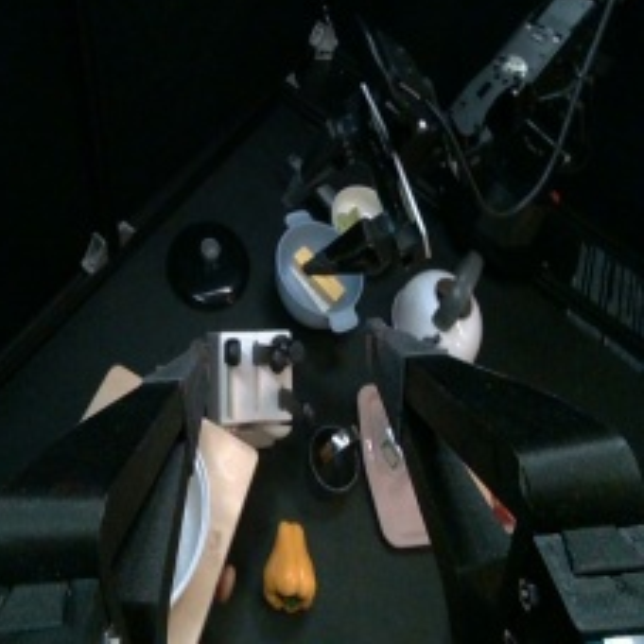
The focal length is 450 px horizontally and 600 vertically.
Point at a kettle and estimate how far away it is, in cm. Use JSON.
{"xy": [435, 307], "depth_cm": 57.3}
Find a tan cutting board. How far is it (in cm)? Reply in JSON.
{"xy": [231, 463], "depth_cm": 38.0}
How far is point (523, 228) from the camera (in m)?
0.681
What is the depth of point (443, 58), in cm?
86.7
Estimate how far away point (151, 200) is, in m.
0.626
